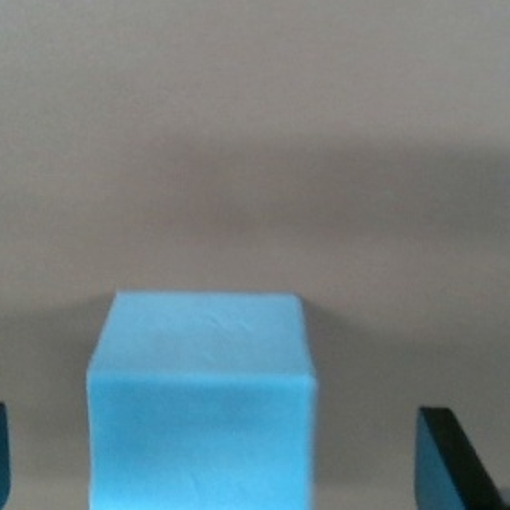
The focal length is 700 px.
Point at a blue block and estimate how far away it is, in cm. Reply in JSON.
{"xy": [202, 381], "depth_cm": 18.4}
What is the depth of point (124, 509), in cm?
18.6
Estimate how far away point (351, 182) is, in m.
0.233
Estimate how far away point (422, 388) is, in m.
0.250
